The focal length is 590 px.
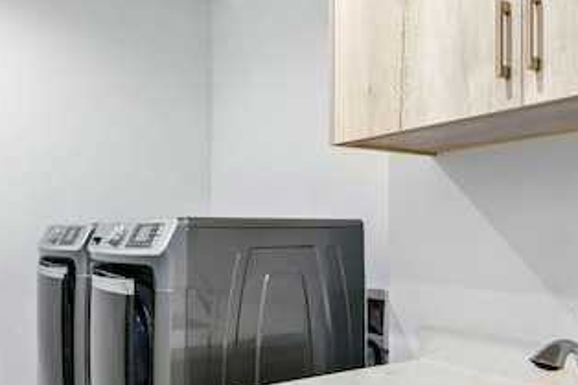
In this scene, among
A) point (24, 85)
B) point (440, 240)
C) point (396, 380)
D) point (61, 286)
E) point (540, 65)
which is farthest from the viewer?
point (24, 85)

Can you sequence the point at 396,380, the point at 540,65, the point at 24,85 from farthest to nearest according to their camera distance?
the point at 24,85 → the point at 396,380 → the point at 540,65

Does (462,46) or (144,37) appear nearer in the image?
(462,46)

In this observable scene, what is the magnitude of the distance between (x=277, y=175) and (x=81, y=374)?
1.22 metres

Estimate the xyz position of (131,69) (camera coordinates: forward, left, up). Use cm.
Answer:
(310, 81, 63)

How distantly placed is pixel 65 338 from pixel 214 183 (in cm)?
133

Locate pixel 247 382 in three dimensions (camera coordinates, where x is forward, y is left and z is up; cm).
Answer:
(165, 12, -55)

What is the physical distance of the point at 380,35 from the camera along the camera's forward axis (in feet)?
4.64

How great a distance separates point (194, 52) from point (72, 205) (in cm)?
107

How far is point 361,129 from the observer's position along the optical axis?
4.75 ft

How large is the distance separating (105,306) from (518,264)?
1180 mm

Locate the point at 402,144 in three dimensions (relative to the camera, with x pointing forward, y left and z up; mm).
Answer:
(1594, -304, 125)

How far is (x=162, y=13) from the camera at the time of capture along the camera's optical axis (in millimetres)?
3210

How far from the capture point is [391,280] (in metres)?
1.94

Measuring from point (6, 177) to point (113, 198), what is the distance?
501 mm

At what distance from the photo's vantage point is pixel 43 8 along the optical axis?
287 centimetres

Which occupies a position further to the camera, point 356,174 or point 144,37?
point 144,37

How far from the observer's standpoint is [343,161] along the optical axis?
232 cm

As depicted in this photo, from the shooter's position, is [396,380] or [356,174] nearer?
[396,380]

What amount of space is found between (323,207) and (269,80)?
0.74 m

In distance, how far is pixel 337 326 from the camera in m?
1.89

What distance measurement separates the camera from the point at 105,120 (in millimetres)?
3002

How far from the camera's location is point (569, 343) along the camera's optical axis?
3.86 feet
